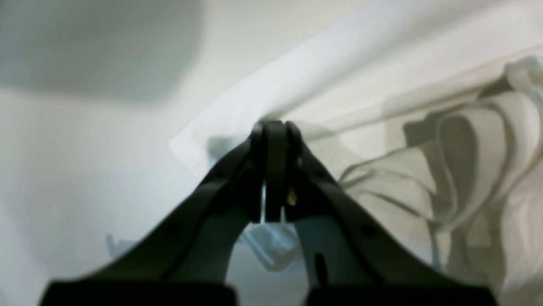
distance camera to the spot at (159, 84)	13 cm
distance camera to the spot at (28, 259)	14 cm
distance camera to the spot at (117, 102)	13 cm
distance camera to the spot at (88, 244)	14 cm
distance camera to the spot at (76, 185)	14 cm
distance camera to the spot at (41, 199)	14 cm
